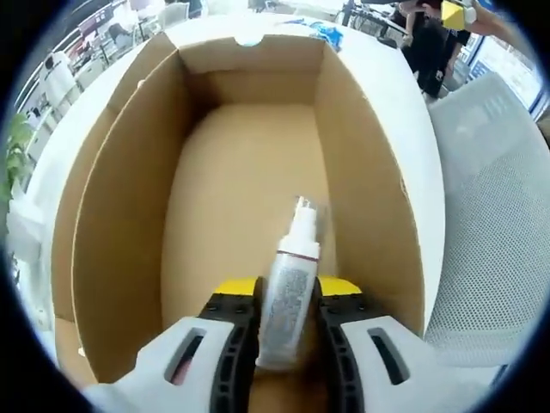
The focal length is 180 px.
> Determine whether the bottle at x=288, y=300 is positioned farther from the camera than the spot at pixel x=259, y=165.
no
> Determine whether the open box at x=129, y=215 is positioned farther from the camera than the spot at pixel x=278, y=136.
no
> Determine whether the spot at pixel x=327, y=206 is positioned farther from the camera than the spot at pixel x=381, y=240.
yes
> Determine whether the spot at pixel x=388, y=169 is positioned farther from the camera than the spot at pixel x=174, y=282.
no
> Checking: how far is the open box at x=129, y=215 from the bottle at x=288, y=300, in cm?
approximately 11.6 cm
